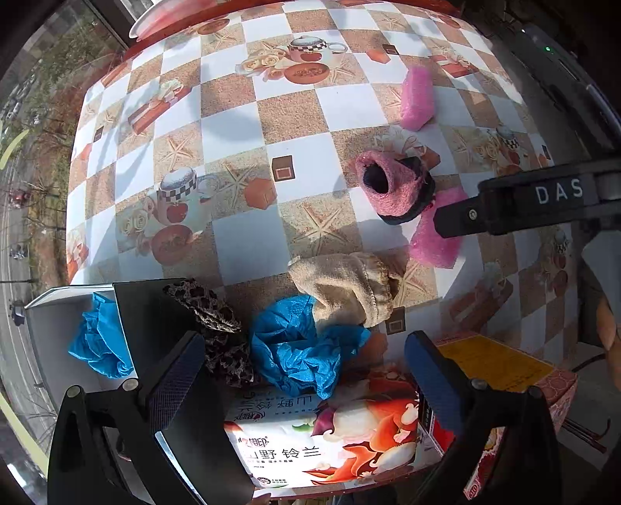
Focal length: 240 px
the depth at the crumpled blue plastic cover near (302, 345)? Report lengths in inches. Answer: 6.3
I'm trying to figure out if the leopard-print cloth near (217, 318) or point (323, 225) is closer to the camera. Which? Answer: leopard-print cloth near (217, 318)
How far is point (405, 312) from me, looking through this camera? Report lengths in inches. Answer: 8.0
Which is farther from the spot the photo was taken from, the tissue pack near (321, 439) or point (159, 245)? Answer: point (159, 245)
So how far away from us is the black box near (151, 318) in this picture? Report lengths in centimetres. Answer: 13.9
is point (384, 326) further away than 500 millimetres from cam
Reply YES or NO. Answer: NO
